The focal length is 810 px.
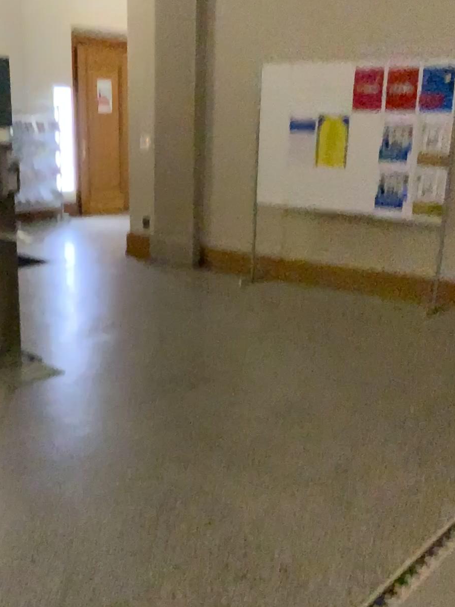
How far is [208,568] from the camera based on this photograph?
2.84 metres

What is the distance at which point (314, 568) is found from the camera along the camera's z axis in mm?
2871

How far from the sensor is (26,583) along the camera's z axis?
2.69 m

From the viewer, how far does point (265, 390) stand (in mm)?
4771

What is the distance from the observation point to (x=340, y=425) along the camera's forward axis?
169 inches

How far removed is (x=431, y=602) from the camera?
268cm

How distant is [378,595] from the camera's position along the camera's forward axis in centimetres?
272

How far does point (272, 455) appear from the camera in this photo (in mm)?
3872

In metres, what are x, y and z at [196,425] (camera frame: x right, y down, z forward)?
(-0.16, 0.64, 4.23)

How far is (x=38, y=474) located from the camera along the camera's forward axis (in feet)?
11.7
